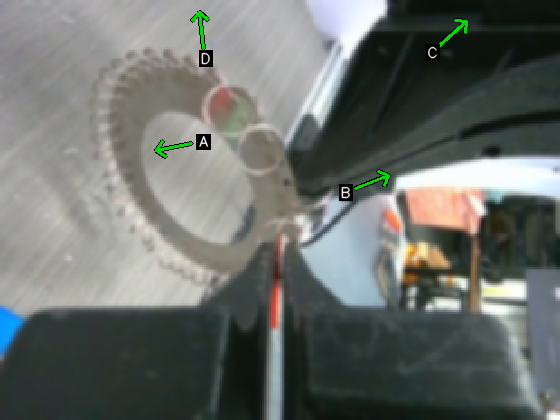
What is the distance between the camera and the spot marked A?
30.3 cm.
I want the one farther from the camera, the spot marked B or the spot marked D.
The spot marked D.
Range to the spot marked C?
13.2 cm.
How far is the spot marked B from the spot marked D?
30.6 cm.
